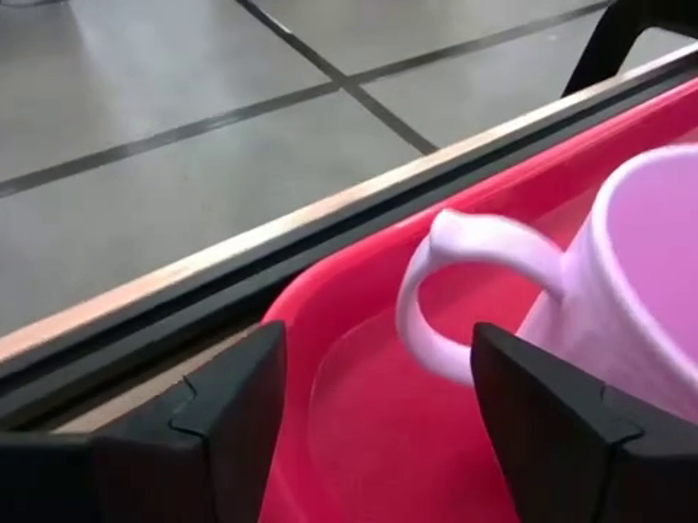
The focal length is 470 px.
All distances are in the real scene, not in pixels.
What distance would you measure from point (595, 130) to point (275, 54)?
2121mm

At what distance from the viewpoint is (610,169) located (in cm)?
25.8

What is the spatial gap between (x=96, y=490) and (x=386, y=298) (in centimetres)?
15.7

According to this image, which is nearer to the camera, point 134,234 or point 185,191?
point 134,234

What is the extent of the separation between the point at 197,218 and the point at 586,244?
144.5 cm

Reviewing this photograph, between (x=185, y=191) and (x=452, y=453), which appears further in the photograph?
(x=185, y=191)

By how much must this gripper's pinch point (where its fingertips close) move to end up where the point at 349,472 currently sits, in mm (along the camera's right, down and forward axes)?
(-9, 46, 38)

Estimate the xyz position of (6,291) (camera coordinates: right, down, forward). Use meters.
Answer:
(-0.914, 0.080, 1.232)

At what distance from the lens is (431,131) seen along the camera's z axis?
1818 mm

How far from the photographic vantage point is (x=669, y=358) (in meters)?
0.078

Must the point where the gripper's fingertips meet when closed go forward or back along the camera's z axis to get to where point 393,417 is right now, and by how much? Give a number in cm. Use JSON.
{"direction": "forward", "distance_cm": 5.1}

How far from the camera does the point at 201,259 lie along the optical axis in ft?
0.628

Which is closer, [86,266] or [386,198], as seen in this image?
[386,198]

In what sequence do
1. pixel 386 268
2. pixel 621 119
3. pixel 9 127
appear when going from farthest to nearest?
1. pixel 9 127
2. pixel 621 119
3. pixel 386 268

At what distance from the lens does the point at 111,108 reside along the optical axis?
1.795 metres

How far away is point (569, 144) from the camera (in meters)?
0.245

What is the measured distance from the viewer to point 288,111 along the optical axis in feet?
6.083

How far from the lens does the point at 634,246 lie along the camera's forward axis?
11.9 centimetres

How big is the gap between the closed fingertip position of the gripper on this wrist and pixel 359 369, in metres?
0.065

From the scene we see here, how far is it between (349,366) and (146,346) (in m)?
0.071

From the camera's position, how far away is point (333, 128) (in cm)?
179.1

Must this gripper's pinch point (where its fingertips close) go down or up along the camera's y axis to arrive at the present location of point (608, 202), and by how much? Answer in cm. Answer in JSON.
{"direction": "up", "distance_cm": 3.3}

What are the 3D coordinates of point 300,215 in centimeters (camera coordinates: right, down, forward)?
(-2.2, -2.0, 21.1)

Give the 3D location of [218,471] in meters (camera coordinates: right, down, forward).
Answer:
(-0.018, 0.029, 0.064)

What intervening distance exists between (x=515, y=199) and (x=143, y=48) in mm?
2317

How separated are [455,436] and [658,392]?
87 millimetres

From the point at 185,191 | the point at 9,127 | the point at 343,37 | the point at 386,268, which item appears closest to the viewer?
the point at 386,268
